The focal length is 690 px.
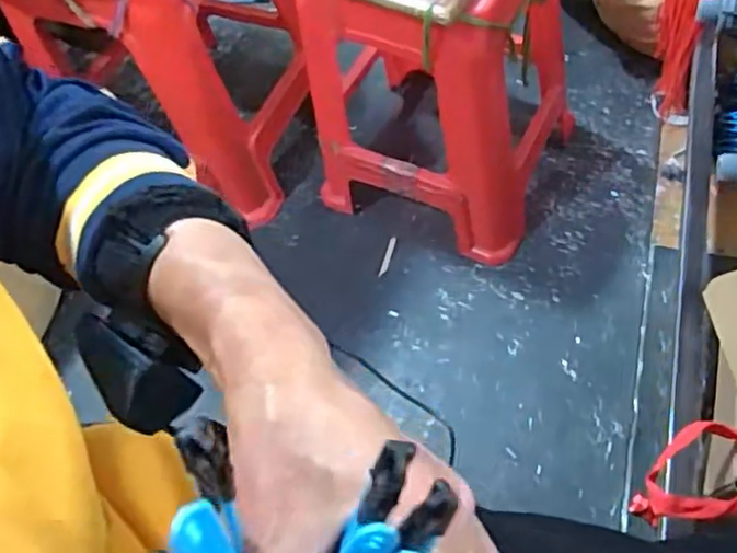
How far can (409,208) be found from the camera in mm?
1306

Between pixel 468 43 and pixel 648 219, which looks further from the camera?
pixel 648 219

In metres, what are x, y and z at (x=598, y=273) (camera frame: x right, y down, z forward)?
(0.406, -0.006, 1.165)

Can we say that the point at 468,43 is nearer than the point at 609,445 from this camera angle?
Yes

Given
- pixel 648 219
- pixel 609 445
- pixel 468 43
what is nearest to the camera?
pixel 468 43

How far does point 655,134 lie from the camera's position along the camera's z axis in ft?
4.23

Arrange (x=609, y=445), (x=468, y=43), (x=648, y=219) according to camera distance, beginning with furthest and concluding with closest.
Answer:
(x=648, y=219), (x=609, y=445), (x=468, y=43)

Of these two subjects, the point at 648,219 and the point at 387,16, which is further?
the point at 648,219

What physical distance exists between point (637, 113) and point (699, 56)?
7.20 inches

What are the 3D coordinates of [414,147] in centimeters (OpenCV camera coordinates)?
(10.2, -26.9, 142.7)

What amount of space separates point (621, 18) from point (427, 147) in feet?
1.56

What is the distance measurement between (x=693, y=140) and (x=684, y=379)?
0.50 meters

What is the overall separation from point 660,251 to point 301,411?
1078 mm

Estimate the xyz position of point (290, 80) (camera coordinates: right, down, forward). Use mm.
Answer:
(-133, -365, 1311)

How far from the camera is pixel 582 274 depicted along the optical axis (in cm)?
117.1

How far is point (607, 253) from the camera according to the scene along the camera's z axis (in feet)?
3.88

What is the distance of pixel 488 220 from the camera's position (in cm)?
115.8

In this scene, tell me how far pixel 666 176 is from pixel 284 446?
1190mm

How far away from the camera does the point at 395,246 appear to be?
1.29m

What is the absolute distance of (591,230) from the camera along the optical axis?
121.2cm

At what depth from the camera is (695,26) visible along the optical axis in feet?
3.82

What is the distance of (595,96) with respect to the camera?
1.36m

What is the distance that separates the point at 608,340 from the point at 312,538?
0.97m
